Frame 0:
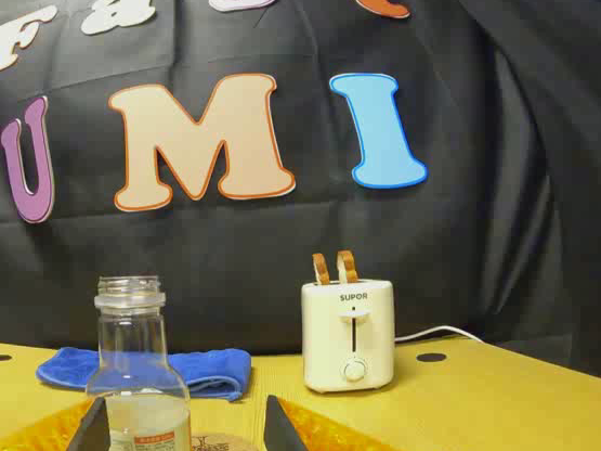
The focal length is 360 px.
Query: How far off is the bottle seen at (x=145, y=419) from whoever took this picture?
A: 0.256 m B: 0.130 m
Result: B
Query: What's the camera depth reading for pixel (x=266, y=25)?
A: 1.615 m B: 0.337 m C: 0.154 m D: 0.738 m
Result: D
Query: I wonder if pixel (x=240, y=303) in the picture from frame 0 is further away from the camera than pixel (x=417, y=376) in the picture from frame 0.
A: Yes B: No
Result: A
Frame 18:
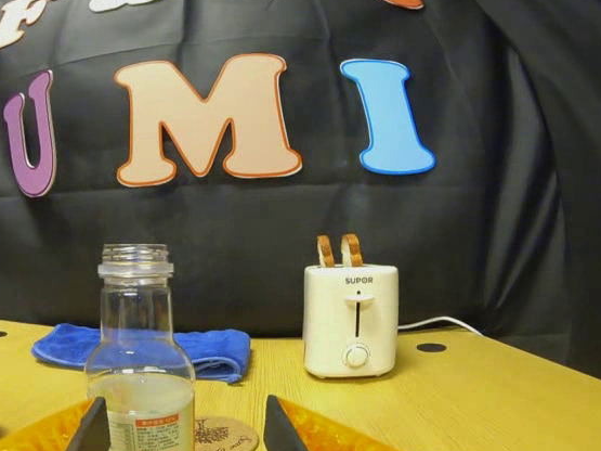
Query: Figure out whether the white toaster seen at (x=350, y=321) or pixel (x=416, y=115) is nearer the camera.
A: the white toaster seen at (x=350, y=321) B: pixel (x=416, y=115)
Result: A
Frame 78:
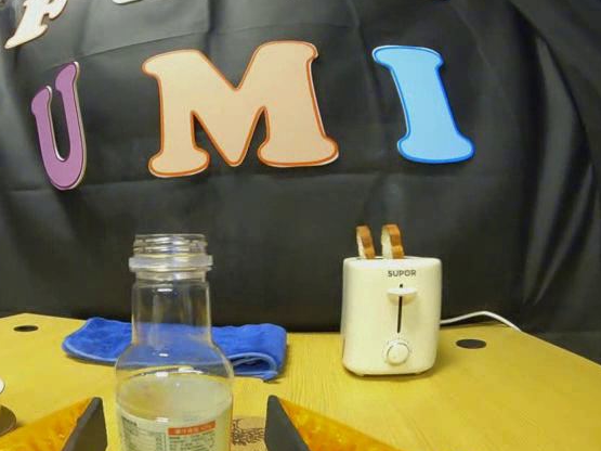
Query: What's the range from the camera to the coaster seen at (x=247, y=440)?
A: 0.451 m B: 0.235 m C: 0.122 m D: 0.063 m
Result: B
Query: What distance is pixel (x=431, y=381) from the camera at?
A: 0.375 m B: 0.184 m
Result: A
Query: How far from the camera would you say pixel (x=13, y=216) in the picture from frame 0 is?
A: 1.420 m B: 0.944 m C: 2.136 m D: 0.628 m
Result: D
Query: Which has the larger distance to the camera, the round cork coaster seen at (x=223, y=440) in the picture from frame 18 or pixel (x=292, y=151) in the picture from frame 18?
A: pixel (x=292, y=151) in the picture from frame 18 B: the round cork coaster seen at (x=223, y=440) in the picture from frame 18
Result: A
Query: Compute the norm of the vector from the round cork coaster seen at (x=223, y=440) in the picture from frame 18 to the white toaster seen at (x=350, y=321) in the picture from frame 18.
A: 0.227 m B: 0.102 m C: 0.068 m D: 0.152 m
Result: A
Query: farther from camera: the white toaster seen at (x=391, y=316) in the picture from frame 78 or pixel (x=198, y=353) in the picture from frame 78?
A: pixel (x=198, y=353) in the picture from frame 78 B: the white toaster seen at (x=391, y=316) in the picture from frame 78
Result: B
